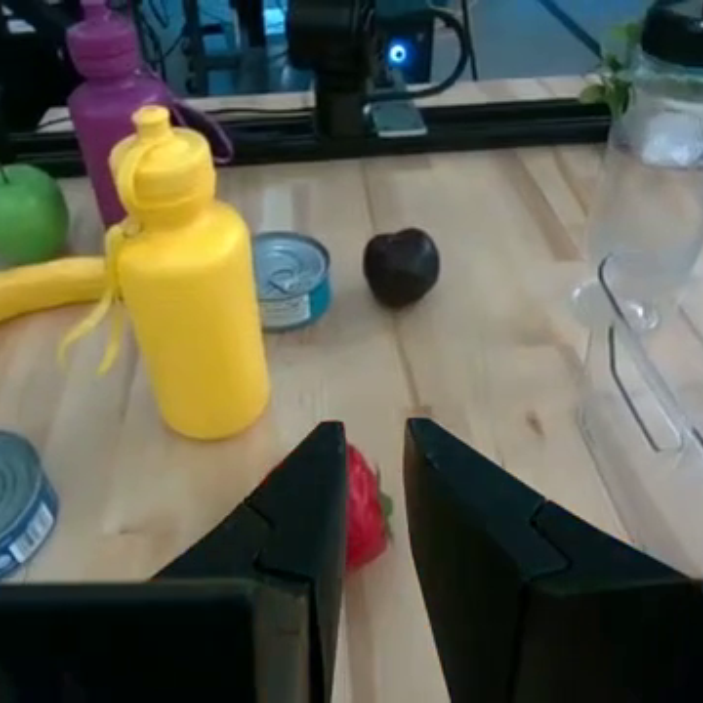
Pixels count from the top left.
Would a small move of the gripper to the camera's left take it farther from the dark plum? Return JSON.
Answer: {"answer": "yes"}
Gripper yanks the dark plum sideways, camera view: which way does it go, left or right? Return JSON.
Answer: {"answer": "left"}
